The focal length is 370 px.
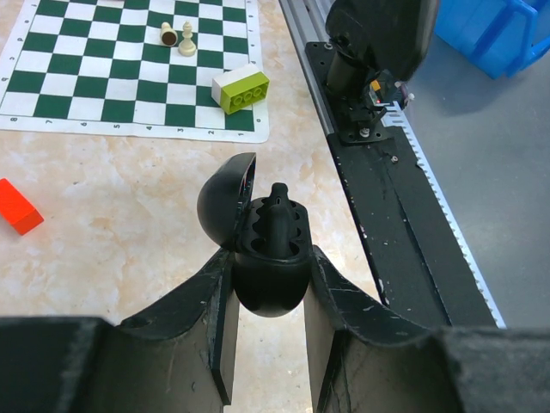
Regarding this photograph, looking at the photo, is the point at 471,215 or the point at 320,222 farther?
the point at 471,215

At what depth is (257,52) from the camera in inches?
21.80

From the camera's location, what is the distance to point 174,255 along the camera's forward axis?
14.77 inches

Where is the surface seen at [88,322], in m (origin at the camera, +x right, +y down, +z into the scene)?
(-0.018, 0.011, 0.034)

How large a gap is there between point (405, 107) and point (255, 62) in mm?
229

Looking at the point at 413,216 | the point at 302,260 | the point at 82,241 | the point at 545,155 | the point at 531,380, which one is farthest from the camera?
the point at 545,155

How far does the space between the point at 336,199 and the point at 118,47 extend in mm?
361

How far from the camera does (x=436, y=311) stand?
0.398m

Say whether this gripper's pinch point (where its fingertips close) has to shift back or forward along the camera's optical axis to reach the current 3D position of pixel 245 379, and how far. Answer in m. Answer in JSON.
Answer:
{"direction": "forward", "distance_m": 0.182}

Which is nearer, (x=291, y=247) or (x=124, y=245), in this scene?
(x=291, y=247)

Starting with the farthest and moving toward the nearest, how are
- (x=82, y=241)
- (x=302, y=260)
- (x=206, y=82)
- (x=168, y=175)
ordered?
(x=206, y=82)
(x=168, y=175)
(x=82, y=241)
(x=302, y=260)

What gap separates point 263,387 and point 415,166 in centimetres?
33.3

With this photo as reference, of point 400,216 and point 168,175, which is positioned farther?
point 400,216

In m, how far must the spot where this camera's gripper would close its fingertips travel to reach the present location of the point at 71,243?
0.289

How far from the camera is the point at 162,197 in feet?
1.328

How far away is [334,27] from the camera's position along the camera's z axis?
0.439m

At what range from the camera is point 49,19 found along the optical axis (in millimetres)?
506

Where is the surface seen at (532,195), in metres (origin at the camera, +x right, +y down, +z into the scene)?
(0.353, -0.015, 0.510)

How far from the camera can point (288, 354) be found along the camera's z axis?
0.349 meters

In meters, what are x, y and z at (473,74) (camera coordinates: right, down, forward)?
(0.335, -0.223, 0.626)

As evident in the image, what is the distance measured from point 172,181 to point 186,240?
0.076m

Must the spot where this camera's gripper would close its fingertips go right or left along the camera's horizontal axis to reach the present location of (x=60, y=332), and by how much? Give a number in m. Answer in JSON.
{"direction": "left", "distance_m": 0.018}

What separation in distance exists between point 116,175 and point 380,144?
1.094 ft

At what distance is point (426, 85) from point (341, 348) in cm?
60.8

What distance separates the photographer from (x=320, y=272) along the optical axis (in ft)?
0.357

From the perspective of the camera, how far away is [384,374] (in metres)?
0.050

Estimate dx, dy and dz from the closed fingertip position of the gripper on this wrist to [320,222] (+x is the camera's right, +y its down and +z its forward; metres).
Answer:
(0.055, -0.001, 0.280)
